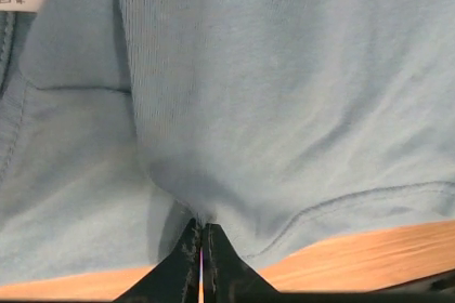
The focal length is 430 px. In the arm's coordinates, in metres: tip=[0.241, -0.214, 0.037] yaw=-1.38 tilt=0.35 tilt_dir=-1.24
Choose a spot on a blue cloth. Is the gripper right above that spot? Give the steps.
Blue cloth: at (295, 81)
Going straight down, the gripper lands at: (193, 204)
Error right in the picture ≈ 0.034 m
Error up in the picture ≈ 0.044 m
Picture right, in the arm's axes = (cos(yaw), sin(yaw)) = (cos(-1.38), sin(-1.38)) = (0.190, -0.982)
Picture up, in the arm's axes = (-sin(yaw), cos(yaw)) = (0.982, 0.190)
Move = error right × picture right + error up × picture up = 0.034 × (0.190, -0.982) + 0.044 × (0.982, 0.190) = (0.050, -0.025) m
Target = tip + move = (0.241, -0.214) + (0.050, -0.025) = (0.291, -0.239) m
Distance to move = √(0.050² + (-0.025)²) = 0.056 m
Lined up (within 0.02 m)? 0.056 ≥ 0.02, so no
